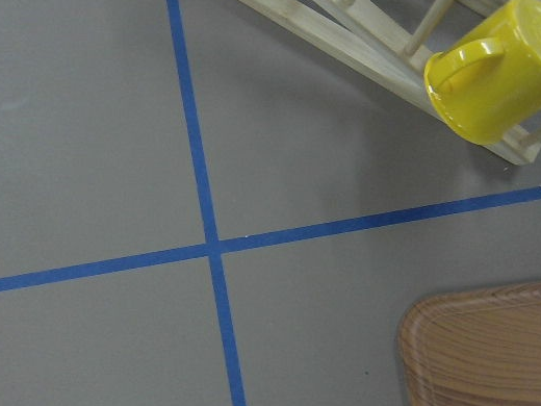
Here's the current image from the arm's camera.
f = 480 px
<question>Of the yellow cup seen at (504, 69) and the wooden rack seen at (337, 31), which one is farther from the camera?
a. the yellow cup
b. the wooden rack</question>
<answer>b</answer>
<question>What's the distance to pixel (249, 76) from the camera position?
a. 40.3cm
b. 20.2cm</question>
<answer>a</answer>
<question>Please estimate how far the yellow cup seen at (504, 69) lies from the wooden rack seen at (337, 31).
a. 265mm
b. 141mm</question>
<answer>b</answer>
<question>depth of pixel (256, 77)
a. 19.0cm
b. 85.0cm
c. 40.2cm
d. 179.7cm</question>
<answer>c</answer>
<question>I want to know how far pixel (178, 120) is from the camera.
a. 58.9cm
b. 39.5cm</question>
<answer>b</answer>
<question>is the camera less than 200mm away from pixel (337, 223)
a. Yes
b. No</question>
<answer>b</answer>
